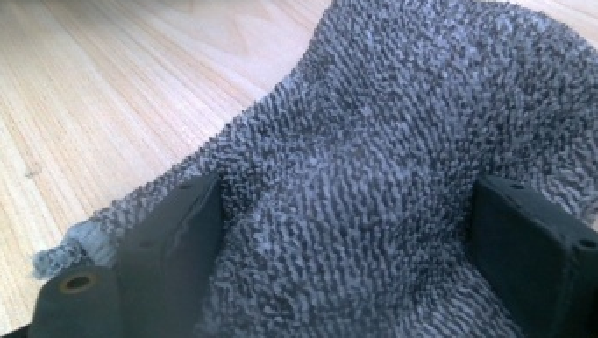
Input: How far off is point (4, 44) from whoever took this picture in centimeters? Digits only.
Output: 17.4
Input: Along the viewing direction, how far away is point (307, 277) in centimeters? Digits only.
Output: 7.7
Input: How much more distant from the viewpoint is point (79, 158) than point (562, 260) in centimeters? Digits only.
Output: 7.1
Input: Distance from point (156, 232) to point (533, 112) in centimeters? Digits only.
Output: 8.8
